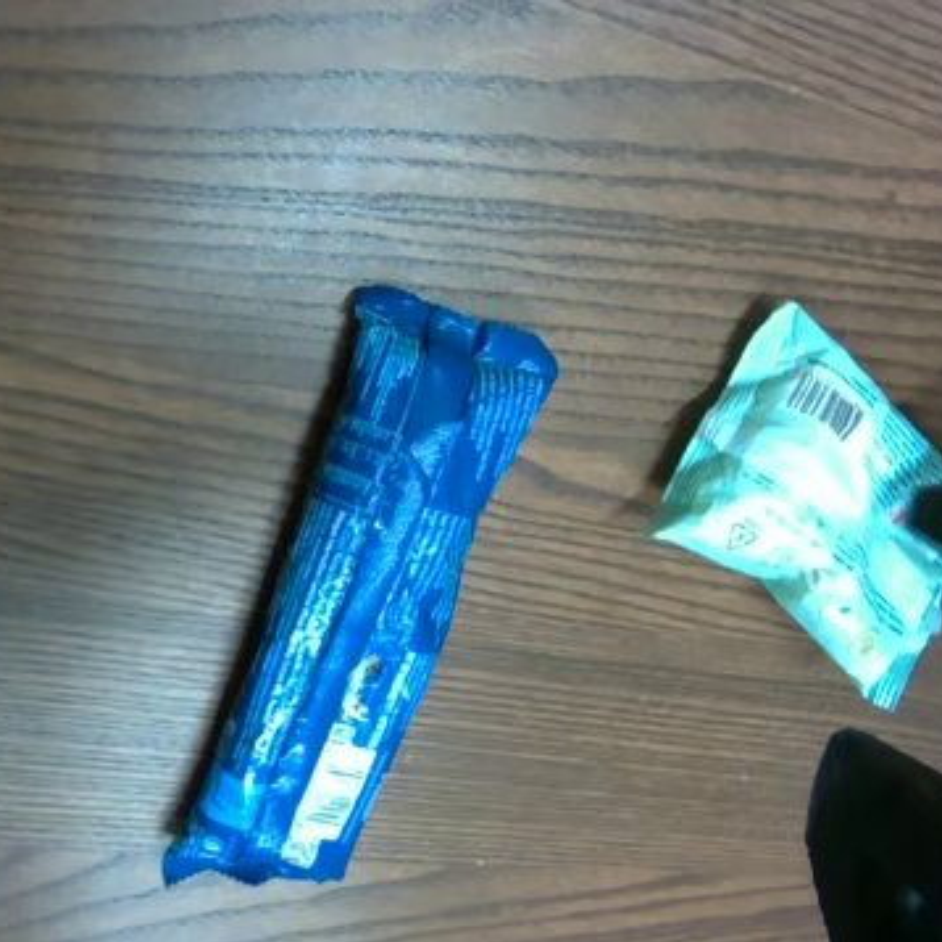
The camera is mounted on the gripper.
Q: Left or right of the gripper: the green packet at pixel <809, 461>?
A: Right, I think.
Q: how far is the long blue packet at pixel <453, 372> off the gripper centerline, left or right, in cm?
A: Roughly 2.9 centimeters right for the long blue packet at pixel <453, 372>.
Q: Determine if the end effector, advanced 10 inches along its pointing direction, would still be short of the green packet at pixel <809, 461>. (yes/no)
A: no
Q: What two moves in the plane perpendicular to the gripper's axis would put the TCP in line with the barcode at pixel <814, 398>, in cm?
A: The sideways and vertical offset from the gripper's axis to the barcode at pixel <814, 398> is 14.5 centimeters right and 2.3 centimeters down.
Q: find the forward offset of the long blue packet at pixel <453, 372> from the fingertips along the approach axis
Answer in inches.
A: About 6.1 inches along the axis.
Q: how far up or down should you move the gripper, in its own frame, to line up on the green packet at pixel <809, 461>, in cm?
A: The TCP, moving up or down in the end effector's frame to center on the green packet at pixel <809, 461>, needs to go 4.1 centimeters down.
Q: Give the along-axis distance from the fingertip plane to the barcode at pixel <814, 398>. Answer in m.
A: 0.179 meters.
